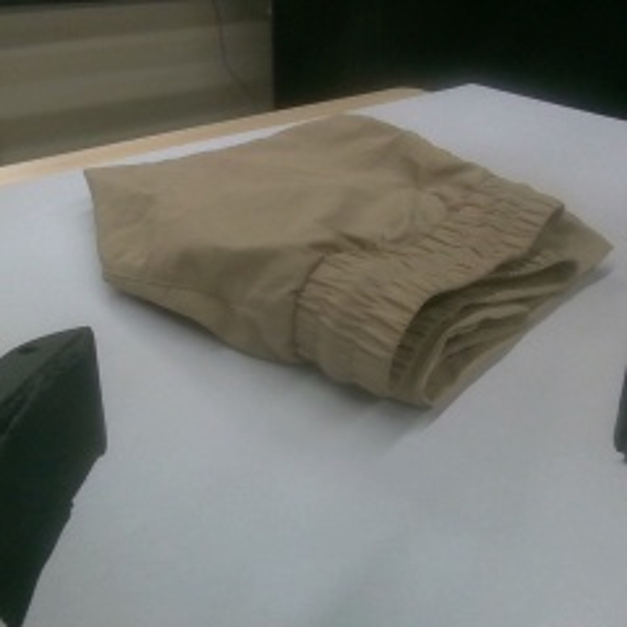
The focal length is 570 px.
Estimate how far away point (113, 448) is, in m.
0.20
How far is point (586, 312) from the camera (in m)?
0.28
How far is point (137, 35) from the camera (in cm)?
149.9
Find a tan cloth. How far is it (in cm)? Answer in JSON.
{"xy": [369, 262], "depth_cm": 23.5}
